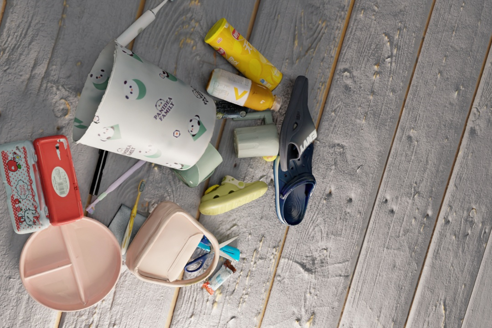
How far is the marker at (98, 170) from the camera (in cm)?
98.2
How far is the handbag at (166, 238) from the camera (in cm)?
103.5
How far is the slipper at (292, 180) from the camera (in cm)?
114.1
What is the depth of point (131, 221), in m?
1.001
